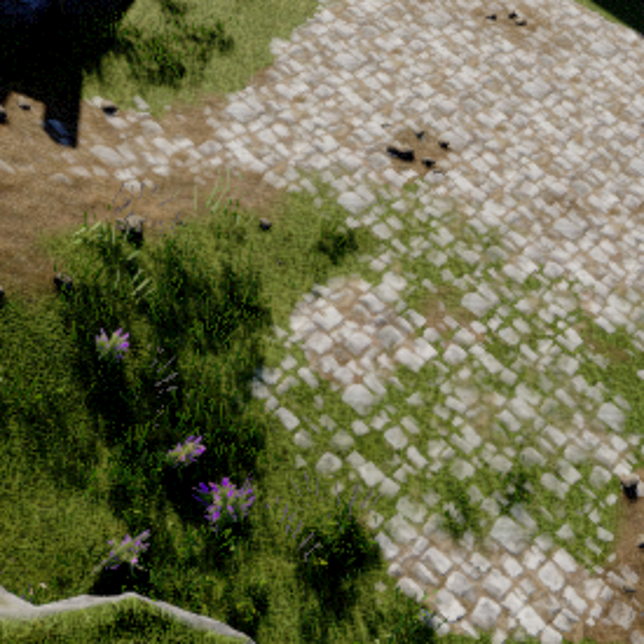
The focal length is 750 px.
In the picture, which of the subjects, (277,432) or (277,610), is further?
(277,432)

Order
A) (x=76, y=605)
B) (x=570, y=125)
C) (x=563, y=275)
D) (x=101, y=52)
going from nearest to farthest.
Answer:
(x=76, y=605)
(x=563, y=275)
(x=101, y=52)
(x=570, y=125)

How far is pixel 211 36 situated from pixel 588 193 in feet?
25.6

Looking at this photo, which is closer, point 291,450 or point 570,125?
point 291,450

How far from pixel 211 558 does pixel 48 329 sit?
3.55 m

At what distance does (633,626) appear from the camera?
899 centimetres

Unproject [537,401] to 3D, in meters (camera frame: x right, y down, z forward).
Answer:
(3.27, 1.22, 10.97)

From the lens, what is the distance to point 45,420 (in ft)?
30.4

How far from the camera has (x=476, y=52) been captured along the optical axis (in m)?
16.3

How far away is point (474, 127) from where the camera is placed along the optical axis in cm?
1475

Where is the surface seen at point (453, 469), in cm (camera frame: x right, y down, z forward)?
(183, 205, 1006)

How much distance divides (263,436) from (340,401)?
1224 millimetres

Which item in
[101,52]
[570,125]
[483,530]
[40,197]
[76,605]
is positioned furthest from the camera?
[570,125]

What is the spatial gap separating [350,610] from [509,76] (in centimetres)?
1175

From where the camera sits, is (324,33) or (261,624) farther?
(324,33)

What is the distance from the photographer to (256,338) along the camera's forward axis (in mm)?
10921

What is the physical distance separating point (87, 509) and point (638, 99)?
45.9ft

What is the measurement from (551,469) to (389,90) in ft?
27.3

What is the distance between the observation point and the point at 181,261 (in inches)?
438

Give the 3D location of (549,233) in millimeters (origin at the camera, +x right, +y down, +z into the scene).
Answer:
(4082, -1546, 13260)

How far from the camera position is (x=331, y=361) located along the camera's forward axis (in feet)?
35.7

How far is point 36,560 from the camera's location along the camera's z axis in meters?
8.37

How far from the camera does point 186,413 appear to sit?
33.1 feet
